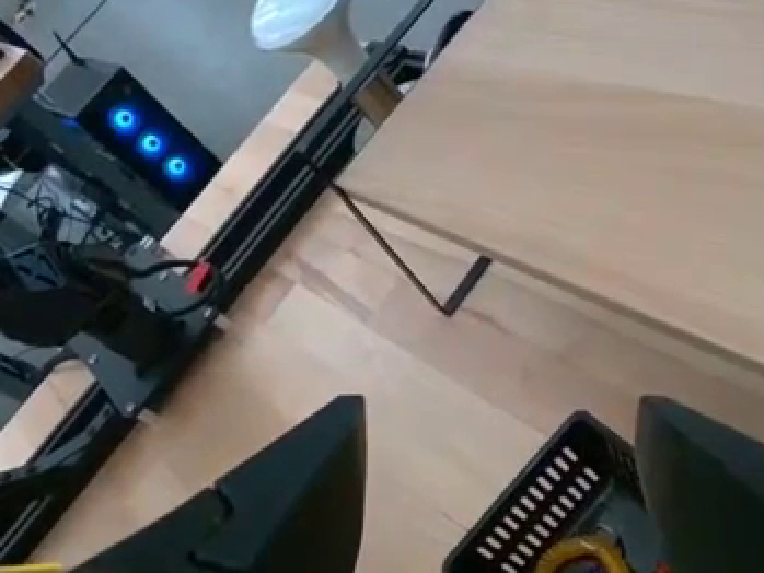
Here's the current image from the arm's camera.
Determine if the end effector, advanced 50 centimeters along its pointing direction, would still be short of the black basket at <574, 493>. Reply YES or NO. NO
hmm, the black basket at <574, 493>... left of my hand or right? right
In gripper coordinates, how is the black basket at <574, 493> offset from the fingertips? 6.1 centimeters to the right / 17.7 centimeters down / 23.3 centimeters forward
